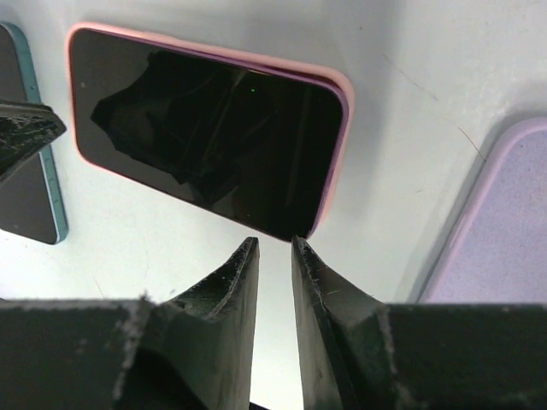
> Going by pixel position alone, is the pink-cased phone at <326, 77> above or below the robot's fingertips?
Above
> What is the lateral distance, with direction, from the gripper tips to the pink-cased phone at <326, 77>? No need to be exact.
Right: 22 mm
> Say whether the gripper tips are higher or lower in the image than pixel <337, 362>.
Higher
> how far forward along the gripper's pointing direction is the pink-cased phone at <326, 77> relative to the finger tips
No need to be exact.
About 49 mm
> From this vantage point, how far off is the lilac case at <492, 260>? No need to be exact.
About 146 mm
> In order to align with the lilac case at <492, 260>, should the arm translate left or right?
Right
